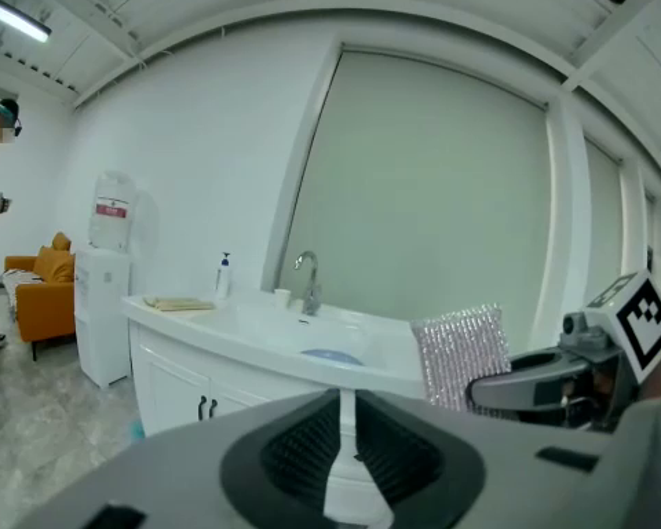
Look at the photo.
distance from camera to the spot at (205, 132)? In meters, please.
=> 1.076
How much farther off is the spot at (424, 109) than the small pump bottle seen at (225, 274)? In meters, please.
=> 0.184
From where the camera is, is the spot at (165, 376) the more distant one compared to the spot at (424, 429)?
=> Yes.
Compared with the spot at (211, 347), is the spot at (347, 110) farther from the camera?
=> Yes.
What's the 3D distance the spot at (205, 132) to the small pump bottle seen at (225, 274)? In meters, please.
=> 0.905
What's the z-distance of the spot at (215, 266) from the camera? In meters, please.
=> 1.008
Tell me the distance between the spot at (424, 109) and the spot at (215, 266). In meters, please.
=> 1.495
